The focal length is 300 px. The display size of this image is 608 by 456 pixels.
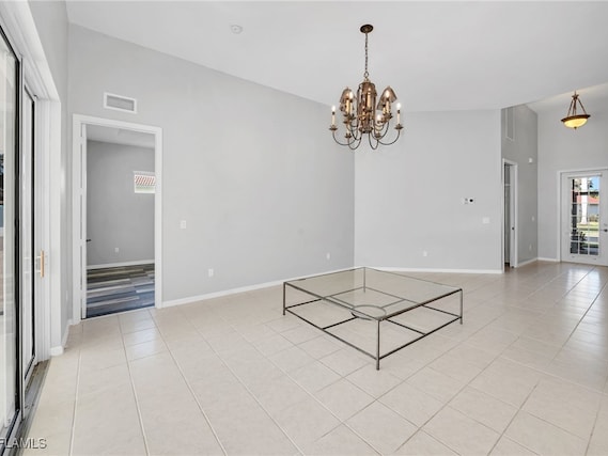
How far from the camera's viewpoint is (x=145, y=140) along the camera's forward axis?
650 centimetres

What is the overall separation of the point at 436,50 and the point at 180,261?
4169 mm

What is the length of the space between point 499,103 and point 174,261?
5986 mm

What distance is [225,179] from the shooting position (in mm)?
4321

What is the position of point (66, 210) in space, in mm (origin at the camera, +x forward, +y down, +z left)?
(3128, -173, 2406)

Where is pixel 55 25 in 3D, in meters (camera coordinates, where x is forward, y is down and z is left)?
(2.36, -1.56, 1.91)

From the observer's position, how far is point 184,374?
7.53ft

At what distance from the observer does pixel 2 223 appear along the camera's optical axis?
168 cm

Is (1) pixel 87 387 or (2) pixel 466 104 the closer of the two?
(1) pixel 87 387

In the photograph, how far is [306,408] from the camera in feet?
6.12

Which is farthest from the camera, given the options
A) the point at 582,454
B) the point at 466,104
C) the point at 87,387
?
the point at 466,104

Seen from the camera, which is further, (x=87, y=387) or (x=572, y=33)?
(x=572, y=33)

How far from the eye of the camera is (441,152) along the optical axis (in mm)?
5910

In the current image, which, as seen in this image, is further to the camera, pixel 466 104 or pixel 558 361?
pixel 466 104

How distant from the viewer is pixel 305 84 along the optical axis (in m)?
4.65

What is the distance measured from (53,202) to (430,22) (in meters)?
3.91

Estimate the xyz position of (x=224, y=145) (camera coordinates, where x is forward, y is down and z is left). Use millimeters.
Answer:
(4286, -1169, 1113)

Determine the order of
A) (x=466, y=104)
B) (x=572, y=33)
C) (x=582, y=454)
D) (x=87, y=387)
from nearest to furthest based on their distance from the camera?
(x=582, y=454) < (x=87, y=387) < (x=572, y=33) < (x=466, y=104)

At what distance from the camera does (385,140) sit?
6.15 meters

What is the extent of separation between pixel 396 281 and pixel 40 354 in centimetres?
411

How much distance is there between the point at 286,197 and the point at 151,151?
13.7 feet

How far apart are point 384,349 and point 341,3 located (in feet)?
10.6

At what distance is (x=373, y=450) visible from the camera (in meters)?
1.52
